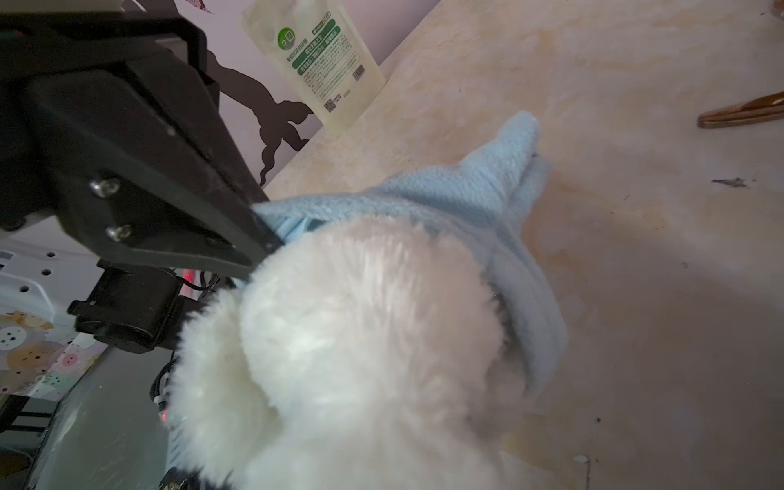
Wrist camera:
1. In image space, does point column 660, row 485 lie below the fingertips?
Yes.
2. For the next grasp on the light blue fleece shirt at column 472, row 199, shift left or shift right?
right
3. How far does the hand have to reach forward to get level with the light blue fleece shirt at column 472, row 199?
3.9 cm from the fingertips.
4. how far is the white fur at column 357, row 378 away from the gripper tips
4.8 cm.
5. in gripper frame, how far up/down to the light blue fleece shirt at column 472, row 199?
Move 5.0 cm up.
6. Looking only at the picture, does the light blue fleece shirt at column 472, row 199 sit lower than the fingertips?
No.
